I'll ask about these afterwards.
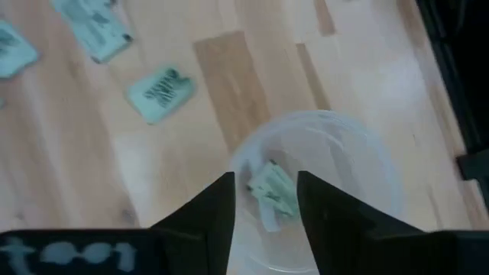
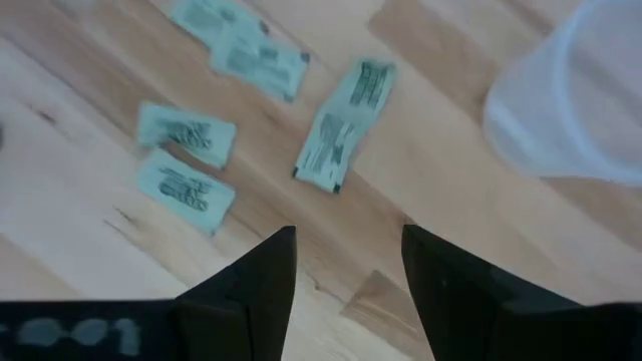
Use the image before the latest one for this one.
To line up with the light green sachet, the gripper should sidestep left.
